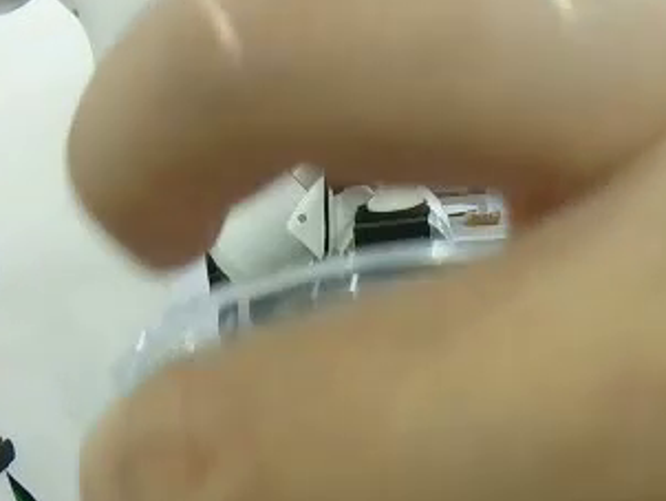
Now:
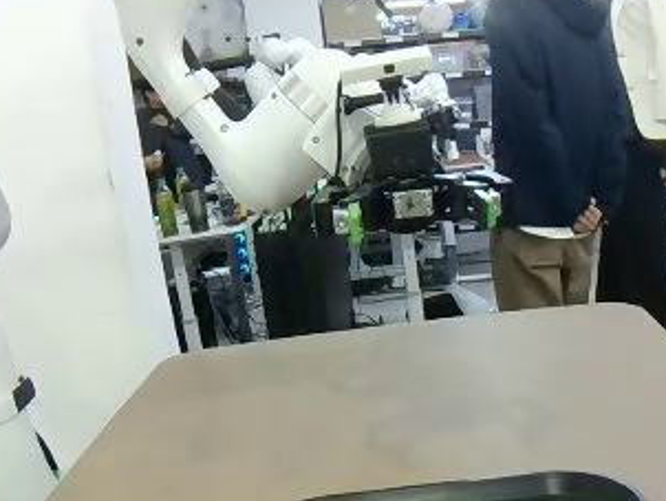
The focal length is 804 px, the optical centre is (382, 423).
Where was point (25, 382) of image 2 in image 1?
[3, 445]
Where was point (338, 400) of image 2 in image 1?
out of view
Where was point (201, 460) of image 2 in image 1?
out of view
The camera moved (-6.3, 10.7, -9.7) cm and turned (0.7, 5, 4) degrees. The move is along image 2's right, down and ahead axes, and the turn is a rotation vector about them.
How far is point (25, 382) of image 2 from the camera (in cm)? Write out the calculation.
In image 1: (3, 445)
Lens distortion: too large to triangulate
Depth ~ 84.4 cm
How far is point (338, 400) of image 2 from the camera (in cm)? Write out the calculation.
In image 1: out of view, so can't triangulate
Depth ~ 73.0 cm
